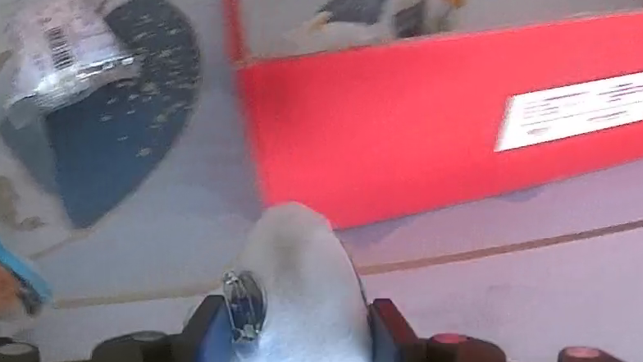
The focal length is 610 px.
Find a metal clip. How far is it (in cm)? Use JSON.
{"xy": [244, 309], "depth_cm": 14.2}
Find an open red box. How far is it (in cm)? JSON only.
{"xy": [478, 117], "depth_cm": 23.0}
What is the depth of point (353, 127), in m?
0.23
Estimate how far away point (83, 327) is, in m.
0.26
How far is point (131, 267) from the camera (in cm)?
28.0
